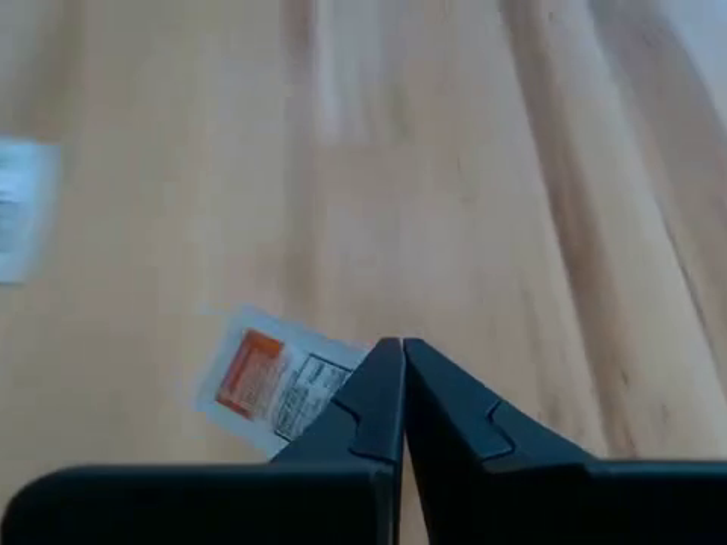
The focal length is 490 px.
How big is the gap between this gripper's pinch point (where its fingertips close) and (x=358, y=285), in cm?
5.6

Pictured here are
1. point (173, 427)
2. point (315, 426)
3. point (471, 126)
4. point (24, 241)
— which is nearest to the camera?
point (315, 426)

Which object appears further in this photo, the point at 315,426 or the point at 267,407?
the point at 267,407

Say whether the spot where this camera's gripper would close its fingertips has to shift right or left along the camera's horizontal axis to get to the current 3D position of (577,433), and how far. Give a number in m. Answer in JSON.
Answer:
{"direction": "right", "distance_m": 0.055}

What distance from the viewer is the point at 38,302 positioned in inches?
5.97

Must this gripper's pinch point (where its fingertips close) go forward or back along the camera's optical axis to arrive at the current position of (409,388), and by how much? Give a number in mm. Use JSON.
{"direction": "back", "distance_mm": 24}

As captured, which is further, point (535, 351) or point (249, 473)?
point (535, 351)

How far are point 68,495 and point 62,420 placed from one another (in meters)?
0.125

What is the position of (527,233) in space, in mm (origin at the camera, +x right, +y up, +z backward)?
(59, 14, -174)

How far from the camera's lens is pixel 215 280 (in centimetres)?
15.9

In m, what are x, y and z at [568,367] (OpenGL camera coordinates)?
(0.065, -0.030, -0.155)

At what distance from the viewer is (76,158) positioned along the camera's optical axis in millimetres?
174

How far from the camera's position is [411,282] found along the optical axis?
0.537 ft

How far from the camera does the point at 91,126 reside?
0.592 ft

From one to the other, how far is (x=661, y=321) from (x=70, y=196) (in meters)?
0.206

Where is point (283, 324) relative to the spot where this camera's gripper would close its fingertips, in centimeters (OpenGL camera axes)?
(-3.5, 0.2, -4.5)

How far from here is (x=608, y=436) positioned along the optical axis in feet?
0.483

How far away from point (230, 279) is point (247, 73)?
0.296ft

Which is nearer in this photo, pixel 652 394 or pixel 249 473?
pixel 249 473

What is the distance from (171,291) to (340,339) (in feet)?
0.185

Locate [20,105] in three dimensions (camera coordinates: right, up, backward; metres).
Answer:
(-0.129, 0.063, -0.182)

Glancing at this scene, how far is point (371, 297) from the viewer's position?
0.160m

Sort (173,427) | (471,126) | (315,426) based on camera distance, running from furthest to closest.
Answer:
(471,126) > (173,427) > (315,426)

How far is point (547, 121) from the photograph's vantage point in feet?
0.645

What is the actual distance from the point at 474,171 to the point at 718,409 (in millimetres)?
111

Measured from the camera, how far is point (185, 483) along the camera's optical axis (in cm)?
3.4

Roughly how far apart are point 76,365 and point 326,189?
98 millimetres
